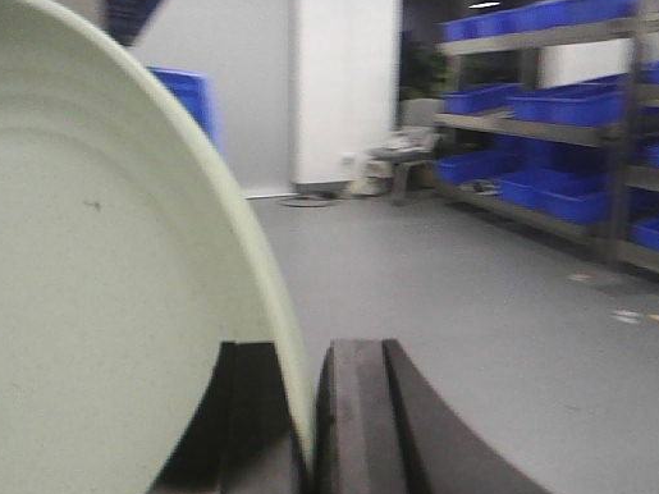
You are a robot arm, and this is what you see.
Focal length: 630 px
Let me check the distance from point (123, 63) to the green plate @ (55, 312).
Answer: 7 cm.
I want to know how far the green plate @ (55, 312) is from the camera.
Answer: 16 cm.
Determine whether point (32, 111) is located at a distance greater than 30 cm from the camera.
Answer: No.
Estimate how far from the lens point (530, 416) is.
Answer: 197 cm.
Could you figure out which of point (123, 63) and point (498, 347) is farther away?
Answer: Point (498, 347).
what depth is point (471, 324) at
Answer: 259 cm.
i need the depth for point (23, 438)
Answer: 16 cm.
